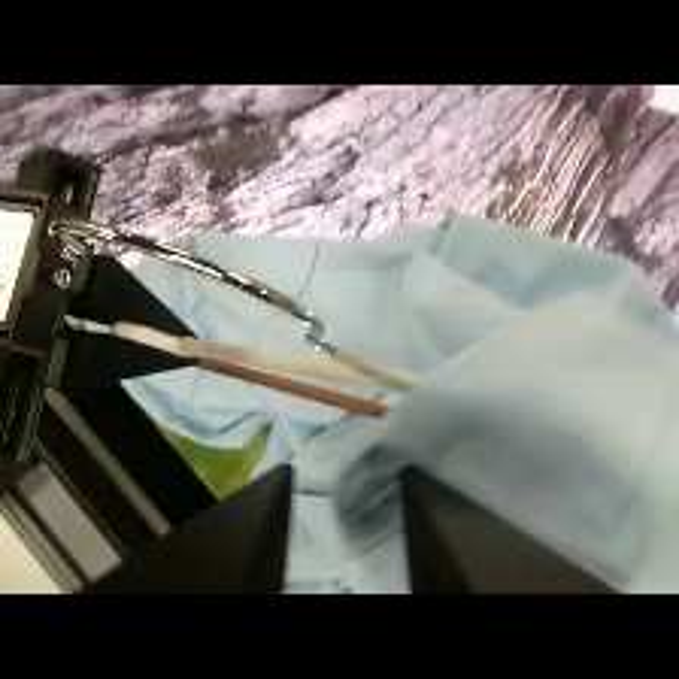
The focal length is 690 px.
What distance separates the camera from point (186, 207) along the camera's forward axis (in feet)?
1.76

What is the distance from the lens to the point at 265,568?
0.456ft

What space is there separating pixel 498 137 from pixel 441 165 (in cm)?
5.2

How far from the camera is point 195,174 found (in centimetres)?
54.2

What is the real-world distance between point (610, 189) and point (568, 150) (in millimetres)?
45

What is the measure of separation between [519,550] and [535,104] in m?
0.52

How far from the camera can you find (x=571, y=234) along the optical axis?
0.53 metres

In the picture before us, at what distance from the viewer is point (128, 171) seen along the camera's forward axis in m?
0.55

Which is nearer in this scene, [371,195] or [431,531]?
[431,531]

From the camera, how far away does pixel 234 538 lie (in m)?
0.12

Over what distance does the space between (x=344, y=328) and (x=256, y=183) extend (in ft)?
0.45

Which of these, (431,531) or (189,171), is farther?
(189,171)

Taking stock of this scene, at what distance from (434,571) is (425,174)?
45.2 cm

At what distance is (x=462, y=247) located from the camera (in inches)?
20.12

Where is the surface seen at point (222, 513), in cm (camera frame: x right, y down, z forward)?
(-1.4, 2.6, 13.1)

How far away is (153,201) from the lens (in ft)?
1.77

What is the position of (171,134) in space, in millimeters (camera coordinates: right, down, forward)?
(-99, -192, 549)

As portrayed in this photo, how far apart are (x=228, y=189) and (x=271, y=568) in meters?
0.44

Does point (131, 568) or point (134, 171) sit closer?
point (131, 568)

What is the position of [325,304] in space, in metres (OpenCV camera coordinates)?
(0.022, -0.054, 0.512)

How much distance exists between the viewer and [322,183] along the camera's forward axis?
531mm
